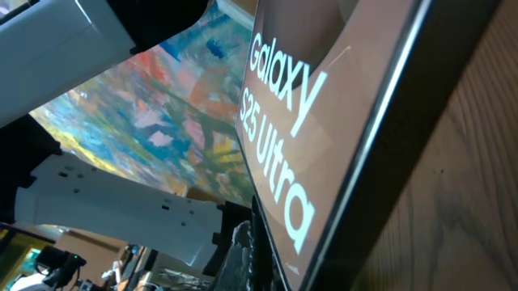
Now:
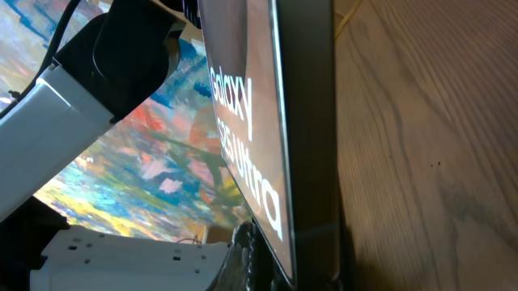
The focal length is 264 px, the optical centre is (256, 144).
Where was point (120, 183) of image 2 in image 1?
[110, 126]
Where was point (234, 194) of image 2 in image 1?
[221, 161]
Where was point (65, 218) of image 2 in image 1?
[57, 142]
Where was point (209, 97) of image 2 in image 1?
[220, 58]
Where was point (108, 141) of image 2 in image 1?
[106, 80]
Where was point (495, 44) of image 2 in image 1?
out of view
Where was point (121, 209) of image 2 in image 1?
[106, 152]
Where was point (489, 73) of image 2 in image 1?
out of view
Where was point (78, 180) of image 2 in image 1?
[67, 113]
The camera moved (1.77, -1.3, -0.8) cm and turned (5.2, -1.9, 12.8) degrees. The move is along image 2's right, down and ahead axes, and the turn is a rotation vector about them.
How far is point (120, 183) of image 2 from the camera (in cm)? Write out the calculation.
Match in image 1: (110, 126)
Lens distortion: small
Without the rotation = (110, 126) rotated by (-5.2, 1.9, -12.8) degrees = (123, 181)
Disparity in x = 123 − 120 = 3 px, too small to triangulate
Depth ≈ 125.8 cm
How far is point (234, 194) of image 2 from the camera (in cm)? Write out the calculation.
Match in image 1: (221, 161)
Lens distortion: small
Without the rotation = (221, 161) rotated by (-5.2, 1.9, -12.8) degrees = (237, 191)
Disparity in x = 237 − 234 = 3 px, too small to triangulate
Depth ≈ 124.1 cm
